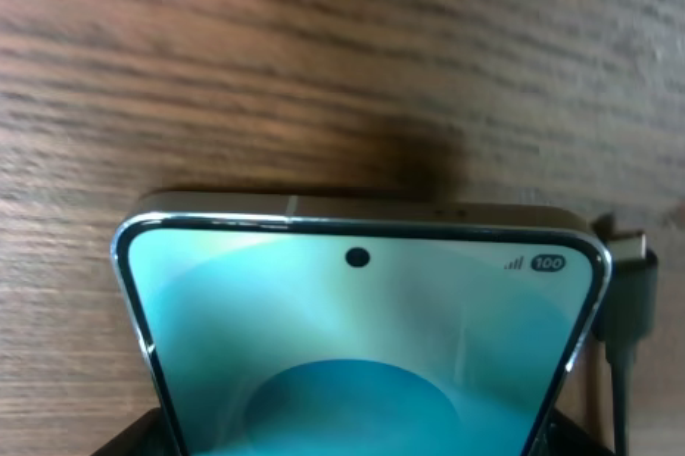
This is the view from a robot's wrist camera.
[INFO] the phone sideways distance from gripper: right: 2 mm
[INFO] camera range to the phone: 70 mm
